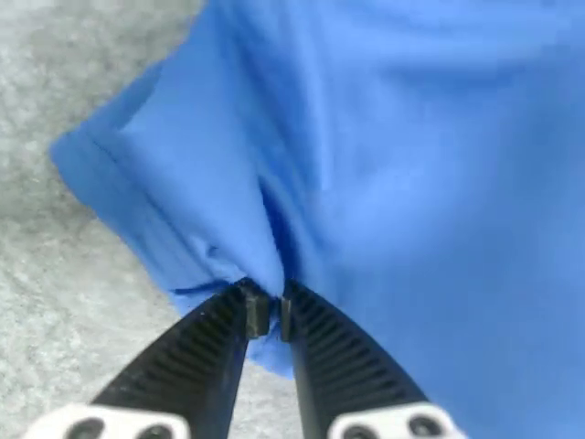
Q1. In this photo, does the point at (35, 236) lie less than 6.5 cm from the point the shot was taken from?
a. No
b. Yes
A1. a.

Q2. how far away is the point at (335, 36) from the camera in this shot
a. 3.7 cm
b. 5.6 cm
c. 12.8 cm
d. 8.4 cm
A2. c.

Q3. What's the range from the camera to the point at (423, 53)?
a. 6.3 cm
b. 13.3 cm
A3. b.

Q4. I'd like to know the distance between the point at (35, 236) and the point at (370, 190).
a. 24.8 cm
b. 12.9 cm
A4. b.

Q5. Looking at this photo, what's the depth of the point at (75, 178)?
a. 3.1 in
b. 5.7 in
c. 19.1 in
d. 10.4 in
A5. b.

